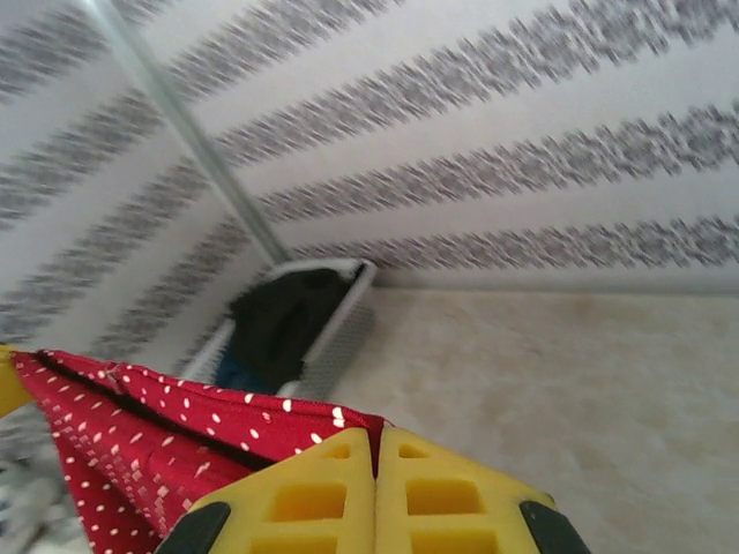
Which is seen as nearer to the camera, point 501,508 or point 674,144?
point 501,508

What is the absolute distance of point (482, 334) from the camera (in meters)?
0.679

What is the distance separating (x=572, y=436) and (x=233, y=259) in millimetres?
690

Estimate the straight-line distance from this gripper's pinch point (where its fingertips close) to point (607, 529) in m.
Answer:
0.442

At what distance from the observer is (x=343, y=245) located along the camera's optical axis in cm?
88.2

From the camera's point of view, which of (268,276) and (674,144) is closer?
(674,144)

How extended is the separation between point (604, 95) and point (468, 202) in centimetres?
23.0

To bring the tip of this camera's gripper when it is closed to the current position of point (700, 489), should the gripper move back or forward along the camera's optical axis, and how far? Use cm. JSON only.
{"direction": "forward", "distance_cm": 31.8}

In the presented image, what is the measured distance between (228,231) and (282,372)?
389 millimetres

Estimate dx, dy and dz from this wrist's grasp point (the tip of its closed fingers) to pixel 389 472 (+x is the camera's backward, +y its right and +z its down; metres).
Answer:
(0.021, 0.003, -0.005)

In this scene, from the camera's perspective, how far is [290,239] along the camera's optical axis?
0.960 meters

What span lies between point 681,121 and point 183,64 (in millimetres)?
717

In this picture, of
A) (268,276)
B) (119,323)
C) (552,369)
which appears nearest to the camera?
(552,369)

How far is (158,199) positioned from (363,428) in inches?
32.36

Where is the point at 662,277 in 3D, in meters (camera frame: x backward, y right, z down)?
(-0.583, 0.379, -0.006)

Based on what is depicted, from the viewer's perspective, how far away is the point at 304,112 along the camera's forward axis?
694 millimetres

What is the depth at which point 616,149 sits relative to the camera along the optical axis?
1.655 ft

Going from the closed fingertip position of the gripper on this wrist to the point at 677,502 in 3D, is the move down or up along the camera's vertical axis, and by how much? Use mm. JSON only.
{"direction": "down", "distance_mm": 167}

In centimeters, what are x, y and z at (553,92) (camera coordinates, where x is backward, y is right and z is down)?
(-49.7, 20.3, -20.8)

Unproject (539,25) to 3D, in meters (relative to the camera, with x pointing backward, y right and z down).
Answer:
(-0.457, 0.173, -0.260)

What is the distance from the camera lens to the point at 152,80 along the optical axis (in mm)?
777

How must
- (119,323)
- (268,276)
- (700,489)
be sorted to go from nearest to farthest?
(700,489), (119,323), (268,276)

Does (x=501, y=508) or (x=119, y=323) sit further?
(x=119, y=323)

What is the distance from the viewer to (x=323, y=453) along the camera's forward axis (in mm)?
79

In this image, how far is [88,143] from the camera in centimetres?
71.7

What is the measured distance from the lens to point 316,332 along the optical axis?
0.684m

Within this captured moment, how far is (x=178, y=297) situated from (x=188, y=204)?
0.173 metres
